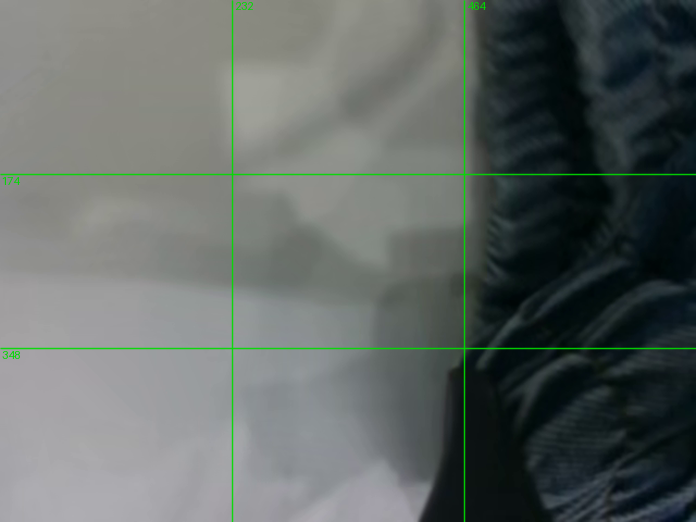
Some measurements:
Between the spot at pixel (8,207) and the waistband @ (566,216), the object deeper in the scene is the waistband @ (566,216).
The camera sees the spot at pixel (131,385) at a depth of 5.5 inches.
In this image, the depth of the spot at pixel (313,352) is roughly 6.2 inches.
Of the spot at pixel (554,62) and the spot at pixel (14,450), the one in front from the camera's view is the spot at pixel (14,450).
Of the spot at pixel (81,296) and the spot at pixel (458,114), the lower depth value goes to the spot at pixel (81,296).
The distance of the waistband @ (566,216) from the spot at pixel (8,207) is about 4.7 inches.
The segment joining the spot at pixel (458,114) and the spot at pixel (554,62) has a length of 1.0 inches.
